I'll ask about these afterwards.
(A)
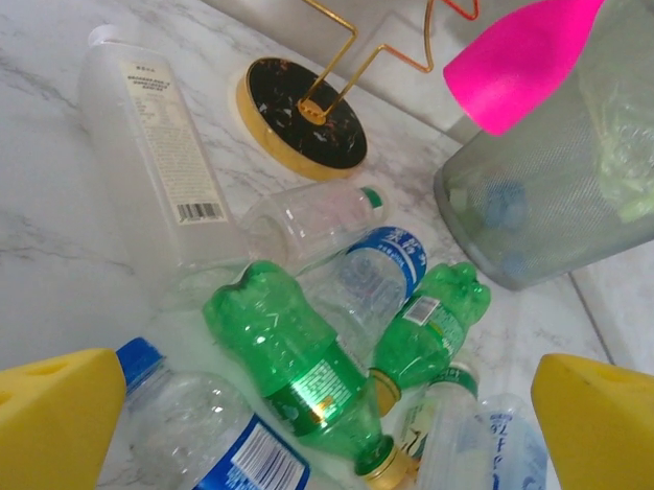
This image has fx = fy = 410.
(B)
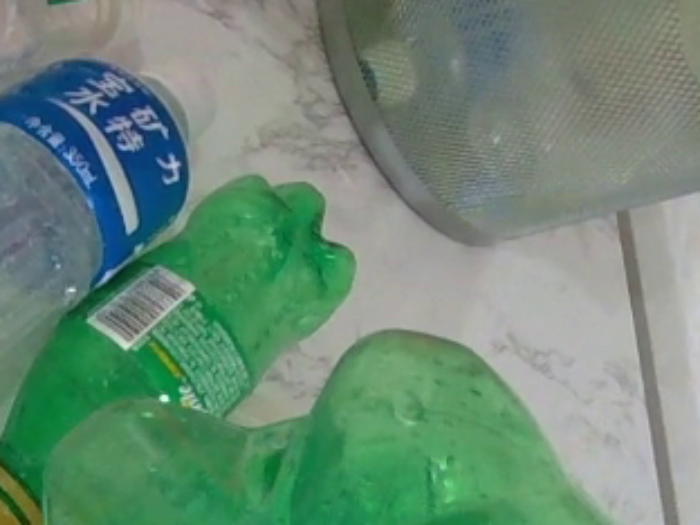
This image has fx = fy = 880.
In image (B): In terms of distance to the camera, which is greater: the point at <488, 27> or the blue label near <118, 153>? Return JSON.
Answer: {"value": "point at <488, 27>"}
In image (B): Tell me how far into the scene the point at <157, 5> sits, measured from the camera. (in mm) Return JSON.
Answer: {"value_mm": 379}
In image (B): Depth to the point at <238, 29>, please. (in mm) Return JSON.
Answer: {"value_mm": 415}
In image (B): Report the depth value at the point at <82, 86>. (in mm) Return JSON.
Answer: {"value_mm": 265}
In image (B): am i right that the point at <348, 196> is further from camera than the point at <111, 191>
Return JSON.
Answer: {"value": true}
